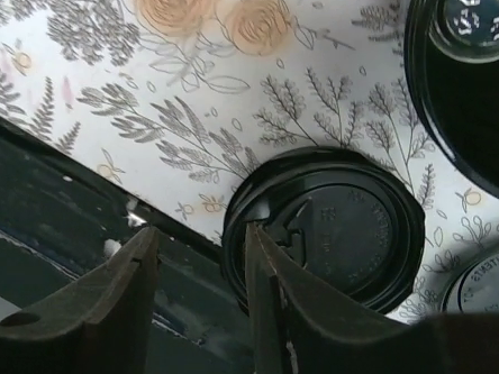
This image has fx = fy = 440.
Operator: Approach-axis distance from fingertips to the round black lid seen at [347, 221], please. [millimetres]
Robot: 38
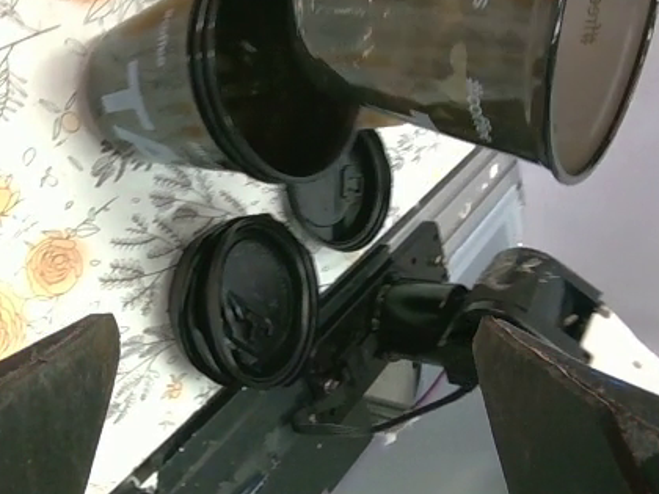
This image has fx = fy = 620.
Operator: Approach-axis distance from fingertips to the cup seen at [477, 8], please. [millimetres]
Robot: 62
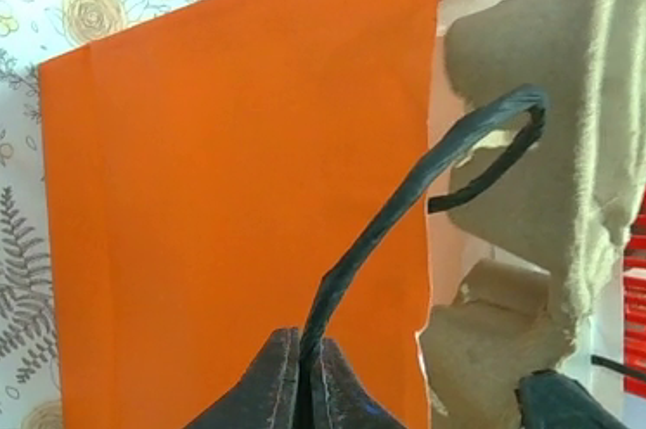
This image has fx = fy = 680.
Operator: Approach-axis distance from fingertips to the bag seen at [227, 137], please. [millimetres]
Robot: 108
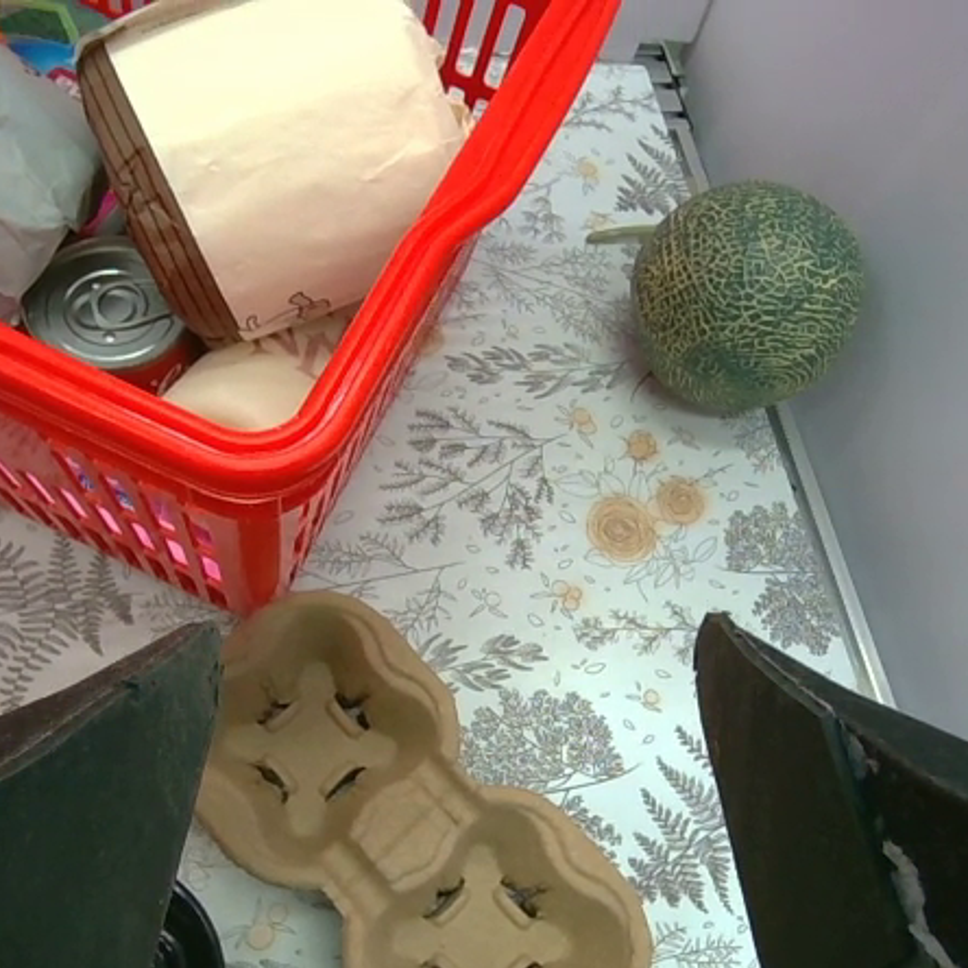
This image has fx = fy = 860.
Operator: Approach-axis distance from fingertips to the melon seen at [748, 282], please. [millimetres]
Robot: 277
